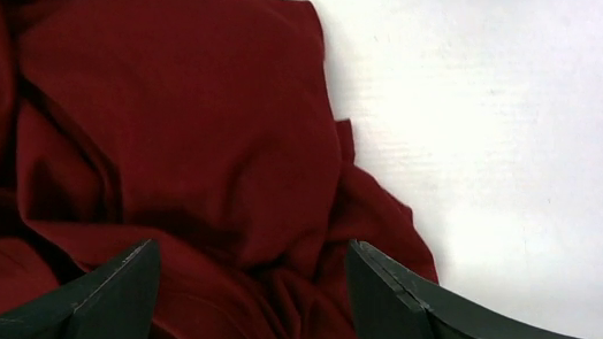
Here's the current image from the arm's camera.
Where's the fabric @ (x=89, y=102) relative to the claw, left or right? left
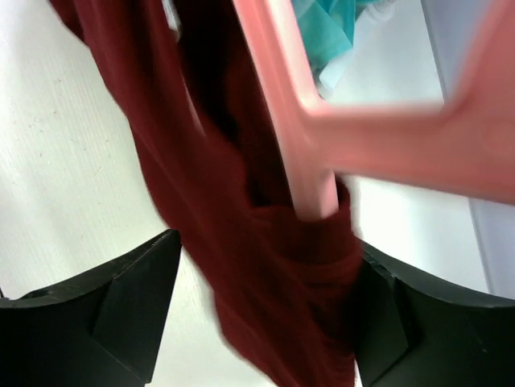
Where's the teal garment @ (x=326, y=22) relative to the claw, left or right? right
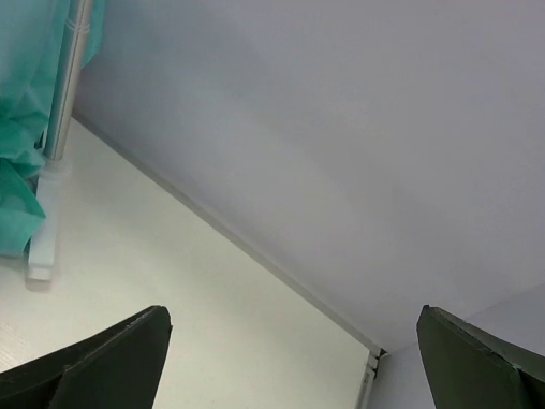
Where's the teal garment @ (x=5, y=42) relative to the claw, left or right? left
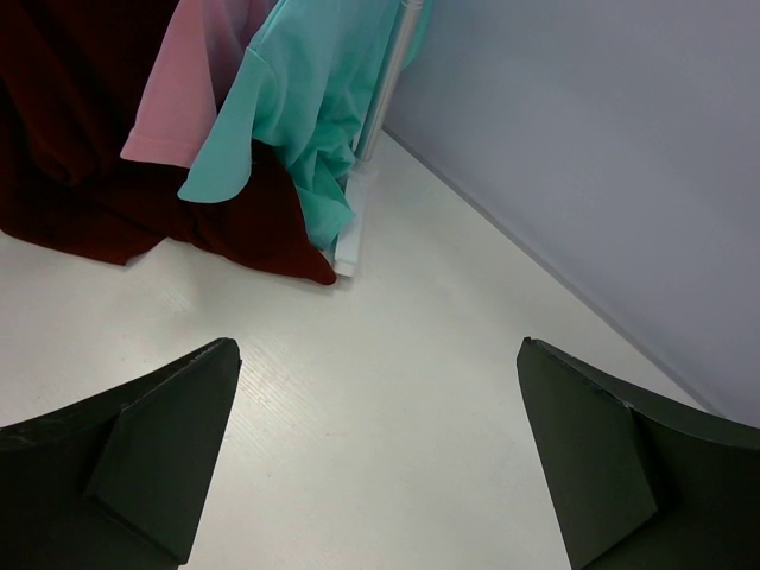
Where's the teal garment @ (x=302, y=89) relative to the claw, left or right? left
